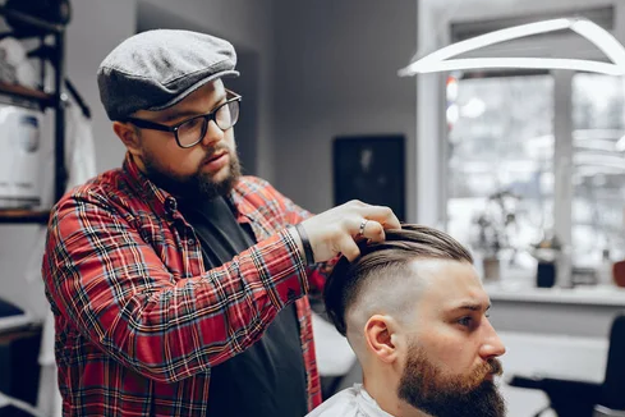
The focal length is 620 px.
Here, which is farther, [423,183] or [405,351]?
[423,183]

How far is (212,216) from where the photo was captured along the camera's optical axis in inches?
50.2

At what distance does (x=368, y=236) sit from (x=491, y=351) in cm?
29

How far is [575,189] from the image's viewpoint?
4243 millimetres

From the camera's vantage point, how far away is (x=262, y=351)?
1192 millimetres

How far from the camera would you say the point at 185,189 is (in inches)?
46.3

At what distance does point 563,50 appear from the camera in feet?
13.7

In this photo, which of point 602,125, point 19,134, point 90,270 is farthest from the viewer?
point 602,125

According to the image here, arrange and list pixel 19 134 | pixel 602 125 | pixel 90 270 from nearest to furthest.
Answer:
pixel 90 270 < pixel 19 134 < pixel 602 125

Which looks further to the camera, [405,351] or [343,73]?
[343,73]

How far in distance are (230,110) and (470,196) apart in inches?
136

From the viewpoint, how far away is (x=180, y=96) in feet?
3.45

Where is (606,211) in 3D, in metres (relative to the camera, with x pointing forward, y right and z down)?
(4.21, 1.96, 0.02)

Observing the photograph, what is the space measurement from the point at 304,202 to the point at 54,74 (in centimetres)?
237

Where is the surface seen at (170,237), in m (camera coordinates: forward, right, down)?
(1.16, -0.27, 0.05)

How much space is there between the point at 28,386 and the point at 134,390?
5.49 ft

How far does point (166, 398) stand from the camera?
3.54ft

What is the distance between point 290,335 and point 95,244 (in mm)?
453

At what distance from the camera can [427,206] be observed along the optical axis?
4240 mm

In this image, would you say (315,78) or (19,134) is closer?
(19,134)

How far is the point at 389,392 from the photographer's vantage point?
1146mm

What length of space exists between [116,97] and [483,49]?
359 centimetres

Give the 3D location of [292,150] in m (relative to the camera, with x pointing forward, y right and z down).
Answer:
(4.58, -0.15, -0.43)
